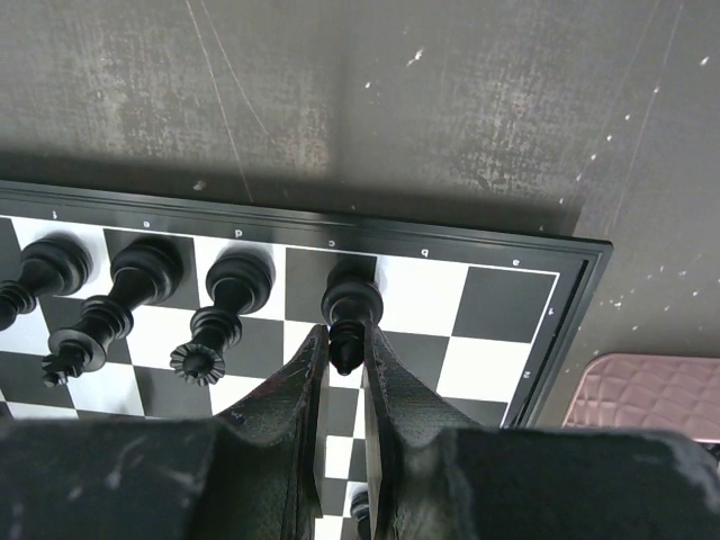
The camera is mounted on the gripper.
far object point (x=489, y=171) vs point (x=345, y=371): Point (x=489, y=171).
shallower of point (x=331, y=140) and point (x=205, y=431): Point (x=205, y=431).
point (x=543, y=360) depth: 7.6 inches.
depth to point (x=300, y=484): 2.5 inches.
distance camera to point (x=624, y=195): 6.9 inches.
